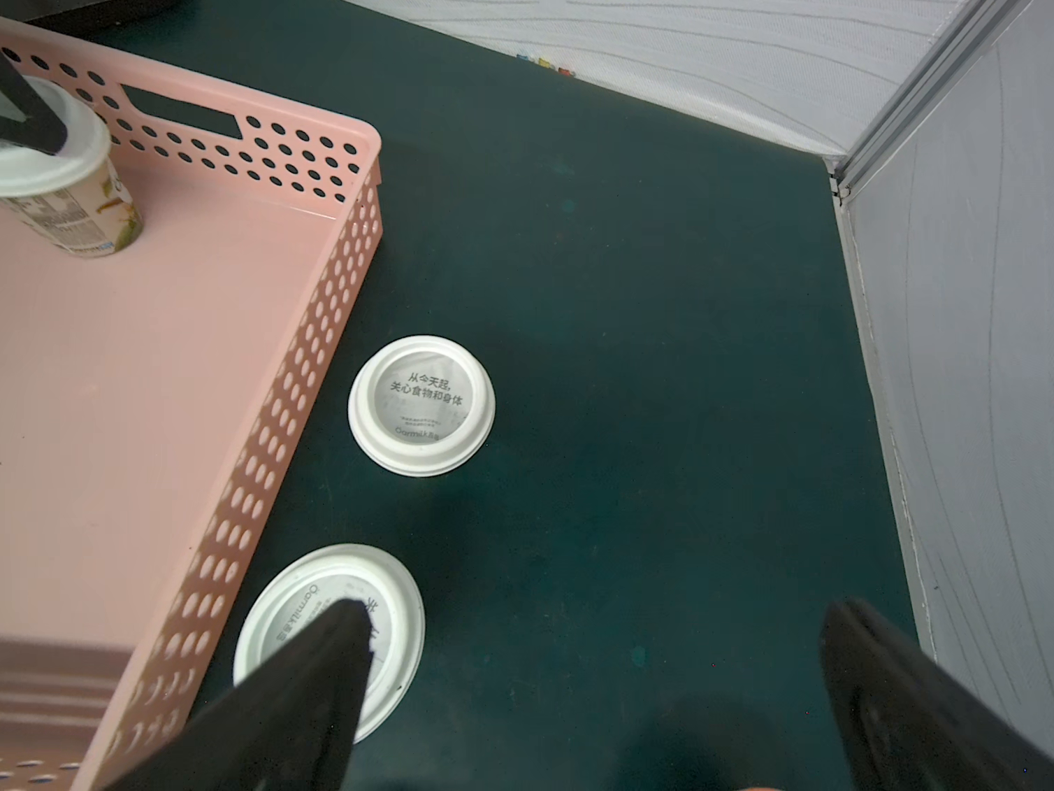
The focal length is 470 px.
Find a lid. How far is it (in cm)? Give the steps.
Position in the image: (423, 396)
Edge pixels: (372, 357), (470, 455)
Apparent span = √((470 - 372)² + (455 - 357)²) = 139 px
Real span ≈ 7.2 cm
Distance from the camera = focal length × real span / apparent span = 470 × 7.2 / 139 = 24.3 cm
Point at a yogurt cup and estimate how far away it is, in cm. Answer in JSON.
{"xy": [64, 191], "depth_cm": 26.5}
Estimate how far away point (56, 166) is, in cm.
25.5
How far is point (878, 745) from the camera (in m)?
0.079
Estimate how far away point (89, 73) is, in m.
0.288
